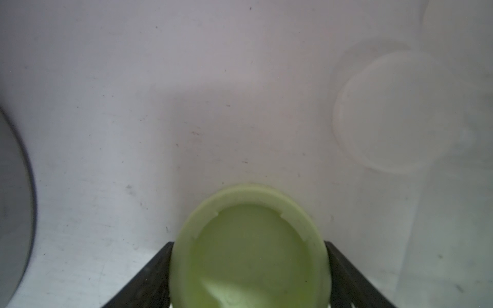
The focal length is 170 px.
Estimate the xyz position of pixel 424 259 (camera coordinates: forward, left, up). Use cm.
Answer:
(9.8, -10.0, -5.7)

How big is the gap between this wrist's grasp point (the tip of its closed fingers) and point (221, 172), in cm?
4.3

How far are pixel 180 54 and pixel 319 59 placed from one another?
3.11 inches

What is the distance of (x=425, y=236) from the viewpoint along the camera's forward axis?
0.097m

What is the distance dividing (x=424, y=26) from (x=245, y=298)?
16.5 cm

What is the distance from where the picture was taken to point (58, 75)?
0.340 ft

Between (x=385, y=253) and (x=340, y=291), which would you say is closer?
(x=340, y=291)

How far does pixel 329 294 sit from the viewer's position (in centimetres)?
8.2

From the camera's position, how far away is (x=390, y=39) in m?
0.094

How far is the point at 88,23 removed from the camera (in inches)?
4.00

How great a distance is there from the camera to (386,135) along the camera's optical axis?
9.6cm

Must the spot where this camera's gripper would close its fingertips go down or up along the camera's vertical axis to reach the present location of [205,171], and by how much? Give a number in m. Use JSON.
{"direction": "up", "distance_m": 0.040}

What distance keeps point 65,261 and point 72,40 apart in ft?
0.420

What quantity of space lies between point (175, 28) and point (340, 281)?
0.482ft

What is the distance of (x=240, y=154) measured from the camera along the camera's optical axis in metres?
0.101

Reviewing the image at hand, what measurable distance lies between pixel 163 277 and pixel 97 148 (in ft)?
0.262

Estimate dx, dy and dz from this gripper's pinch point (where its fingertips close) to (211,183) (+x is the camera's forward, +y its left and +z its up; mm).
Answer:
(8, 22, 33)

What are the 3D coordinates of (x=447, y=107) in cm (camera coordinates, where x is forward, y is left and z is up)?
(9.3, -10.9, 2.2)

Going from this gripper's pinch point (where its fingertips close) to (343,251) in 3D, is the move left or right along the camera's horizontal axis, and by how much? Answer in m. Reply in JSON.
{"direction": "right", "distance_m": 0.056}

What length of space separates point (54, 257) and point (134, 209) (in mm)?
62

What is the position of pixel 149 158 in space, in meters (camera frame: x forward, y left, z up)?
(0.104, 0.059, -0.003)

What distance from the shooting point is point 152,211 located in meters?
0.106

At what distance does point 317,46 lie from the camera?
96 millimetres
